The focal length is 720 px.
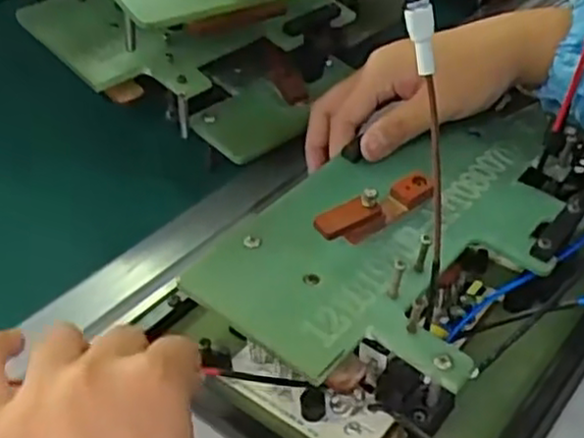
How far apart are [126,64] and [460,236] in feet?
0.721

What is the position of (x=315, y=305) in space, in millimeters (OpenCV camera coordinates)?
(11, 39, 329)

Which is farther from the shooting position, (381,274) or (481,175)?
(481,175)

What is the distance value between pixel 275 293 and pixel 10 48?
0.341 metres

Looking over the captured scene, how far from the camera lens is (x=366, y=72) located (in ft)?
1.372

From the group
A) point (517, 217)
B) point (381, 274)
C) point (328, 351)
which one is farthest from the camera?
point (517, 217)

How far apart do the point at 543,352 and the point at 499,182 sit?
97 mm

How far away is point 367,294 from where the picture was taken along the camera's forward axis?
334mm

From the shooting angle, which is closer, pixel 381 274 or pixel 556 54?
pixel 381 274

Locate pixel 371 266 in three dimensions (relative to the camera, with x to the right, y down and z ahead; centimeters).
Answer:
(3.8, 2.3, 34.7)

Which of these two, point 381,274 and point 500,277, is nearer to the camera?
point 381,274

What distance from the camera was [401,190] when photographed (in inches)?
14.80

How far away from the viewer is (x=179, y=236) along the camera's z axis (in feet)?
1.446

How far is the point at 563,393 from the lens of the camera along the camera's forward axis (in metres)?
0.333

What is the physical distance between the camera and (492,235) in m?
0.372

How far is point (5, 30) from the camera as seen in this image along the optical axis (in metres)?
0.558

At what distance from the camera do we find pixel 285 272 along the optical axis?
34.2cm

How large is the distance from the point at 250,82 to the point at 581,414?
0.298 metres

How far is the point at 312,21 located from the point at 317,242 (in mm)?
193

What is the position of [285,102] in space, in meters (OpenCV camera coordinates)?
(-0.005, -0.078, 0.483)

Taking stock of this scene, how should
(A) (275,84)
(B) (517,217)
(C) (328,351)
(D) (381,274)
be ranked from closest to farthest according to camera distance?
(C) (328,351)
(D) (381,274)
(B) (517,217)
(A) (275,84)

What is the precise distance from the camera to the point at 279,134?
47.2 cm

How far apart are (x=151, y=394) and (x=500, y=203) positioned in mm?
228
